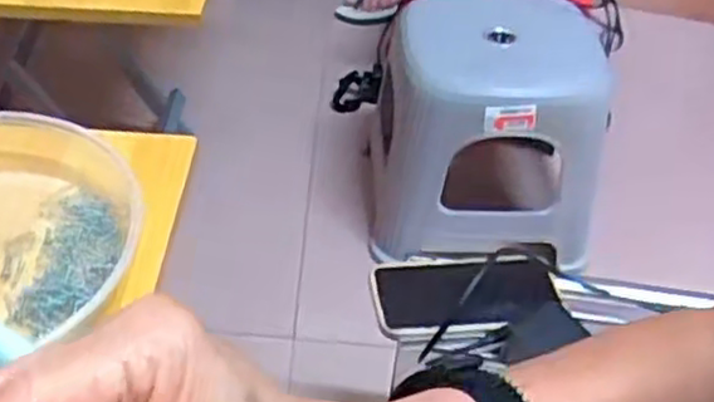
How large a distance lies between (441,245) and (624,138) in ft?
2.316

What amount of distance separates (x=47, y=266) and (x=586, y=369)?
0.341 m

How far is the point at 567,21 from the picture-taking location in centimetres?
121.6

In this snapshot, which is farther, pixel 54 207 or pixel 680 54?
pixel 680 54

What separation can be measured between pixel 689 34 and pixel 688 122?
0.182m

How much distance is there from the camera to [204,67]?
1.339 metres

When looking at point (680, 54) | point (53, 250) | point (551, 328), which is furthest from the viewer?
point (680, 54)

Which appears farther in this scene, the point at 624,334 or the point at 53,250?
the point at 53,250

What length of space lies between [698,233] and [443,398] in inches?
67.57

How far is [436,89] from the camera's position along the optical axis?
1059 millimetres

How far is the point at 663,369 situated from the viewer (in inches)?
12.78

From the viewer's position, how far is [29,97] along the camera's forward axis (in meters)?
1.047

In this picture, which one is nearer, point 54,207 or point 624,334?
point 624,334

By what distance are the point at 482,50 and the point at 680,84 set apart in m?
0.783

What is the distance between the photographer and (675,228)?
1838mm

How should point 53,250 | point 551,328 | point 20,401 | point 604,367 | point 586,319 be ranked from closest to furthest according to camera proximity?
point 20,401
point 604,367
point 53,250
point 551,328
point 586,319

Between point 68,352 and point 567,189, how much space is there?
1.023 metres

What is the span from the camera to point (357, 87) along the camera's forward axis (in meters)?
1.473

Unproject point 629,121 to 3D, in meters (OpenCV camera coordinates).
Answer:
(0.534, -0.158, 1.737)

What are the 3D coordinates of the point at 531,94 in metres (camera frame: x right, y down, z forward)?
(0.212, -0.131, 1.068)

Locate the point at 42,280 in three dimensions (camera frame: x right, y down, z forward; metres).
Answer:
(-0.195, 0.050, 0.500)

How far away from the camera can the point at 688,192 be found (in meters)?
1.821

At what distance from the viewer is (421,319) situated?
28.63 inches
